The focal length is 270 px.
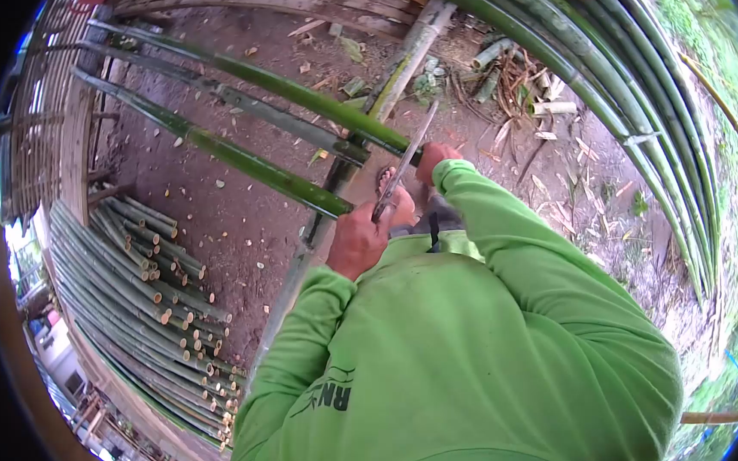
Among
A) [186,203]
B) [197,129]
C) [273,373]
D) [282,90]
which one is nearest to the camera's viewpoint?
[273,373]

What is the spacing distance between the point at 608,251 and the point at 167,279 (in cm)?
276.8

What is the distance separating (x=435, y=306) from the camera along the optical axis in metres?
0.25

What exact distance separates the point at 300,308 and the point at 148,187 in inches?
68.93

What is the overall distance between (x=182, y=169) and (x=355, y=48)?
1172 millimetres

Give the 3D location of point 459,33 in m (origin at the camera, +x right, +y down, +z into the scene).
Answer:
(0.209, -0.473, 0.476)

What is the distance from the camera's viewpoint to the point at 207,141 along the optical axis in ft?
1.83

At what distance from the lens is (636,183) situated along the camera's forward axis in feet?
3.44

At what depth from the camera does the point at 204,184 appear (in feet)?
4.21

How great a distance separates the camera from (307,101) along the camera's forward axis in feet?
1.63

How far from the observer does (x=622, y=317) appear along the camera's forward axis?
11.9cm

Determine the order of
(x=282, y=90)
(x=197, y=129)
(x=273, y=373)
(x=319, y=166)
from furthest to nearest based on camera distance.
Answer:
(x=319, y=166) → (x=197, y=129) → (x=282, y=90) → (x=273, y=373)

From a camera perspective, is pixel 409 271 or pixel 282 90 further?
pixel 282 90

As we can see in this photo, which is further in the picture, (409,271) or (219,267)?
(219,267)

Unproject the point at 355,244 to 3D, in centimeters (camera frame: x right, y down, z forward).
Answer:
(-1.8, 1.9, 35.3)

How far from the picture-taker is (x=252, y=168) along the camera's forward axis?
0.57 meters

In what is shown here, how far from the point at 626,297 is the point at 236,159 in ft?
2.39

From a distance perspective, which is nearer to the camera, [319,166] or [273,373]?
[273,373]

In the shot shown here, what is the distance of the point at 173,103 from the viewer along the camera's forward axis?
1139 millimetres

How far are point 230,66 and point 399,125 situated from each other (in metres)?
0.79

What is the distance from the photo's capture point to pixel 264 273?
4.531 ft

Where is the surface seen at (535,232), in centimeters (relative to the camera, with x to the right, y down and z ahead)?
(18.6, 0.3, 25.4)

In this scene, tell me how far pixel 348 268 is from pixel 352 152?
0.935ft
